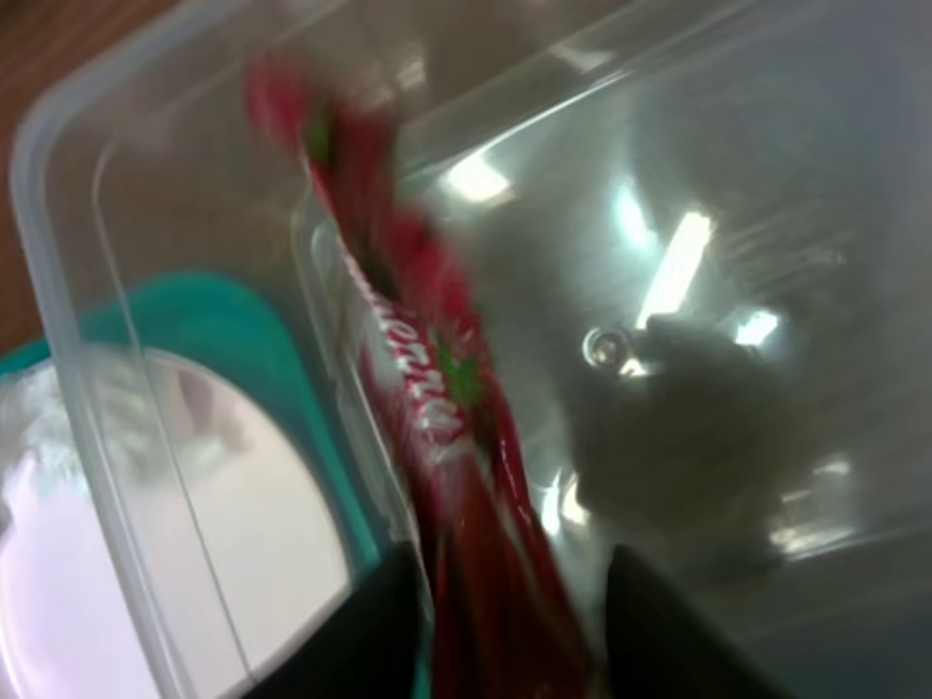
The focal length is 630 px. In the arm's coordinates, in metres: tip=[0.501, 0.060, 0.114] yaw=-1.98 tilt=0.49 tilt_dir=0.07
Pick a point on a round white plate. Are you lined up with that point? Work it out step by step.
Round white plate: at (30, 632)
Spot straight below the gripper: (591, 455)
Gap right in the image ≈ -0.226 m
Gap up in the image ≈ -0.084 m
Image right, in the arm's axes = (cos(yaw), sin(yaw)) = (cos(-1.98), sin(-1.98)) = (-0.398, -0.917)
Image up, in the arm's axes = (-sin(yaw), cos(yaw)) = (0.917, -0.398)
Move = gap right * image right + gap up * image up = -0.226 * (-0.398, -0.917) + (-0.084) * (0.917, -0.398) = (0.013, 0.241) m
New position = tip + move = (0.501, 0.060) + (0.013, 0.241) = (0.514, 0.301) m
Distance to move = sqrt(0.013^2 + 0.241^2) = 0.241 m
Lined up (within 0.02 m)? 0.241 >= 0.02, so no
